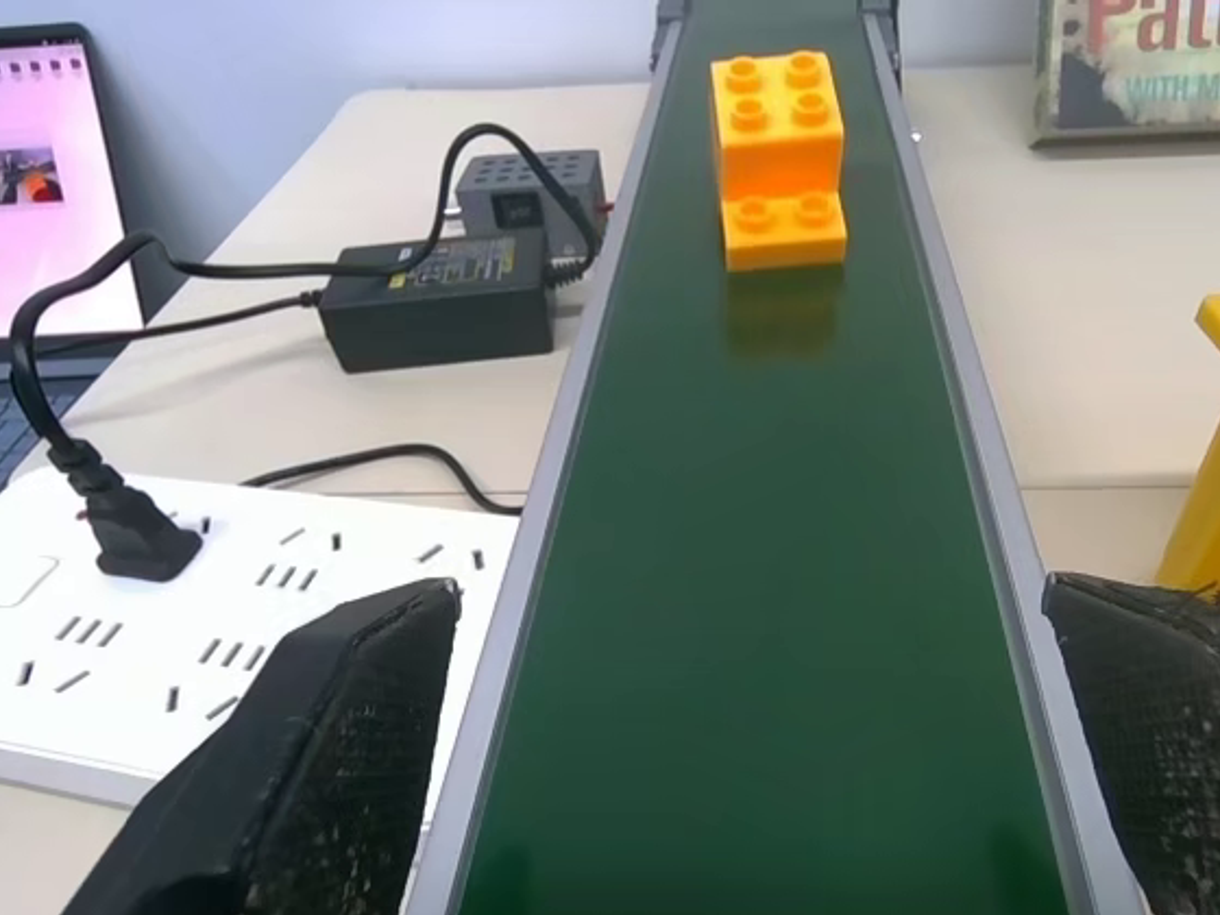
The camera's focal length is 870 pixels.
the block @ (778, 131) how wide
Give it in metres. 0.034 m.
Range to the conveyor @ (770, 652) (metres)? 0.139 m.
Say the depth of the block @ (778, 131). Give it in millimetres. 224 mm.
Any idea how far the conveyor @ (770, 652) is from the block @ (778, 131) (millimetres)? 151 mm.
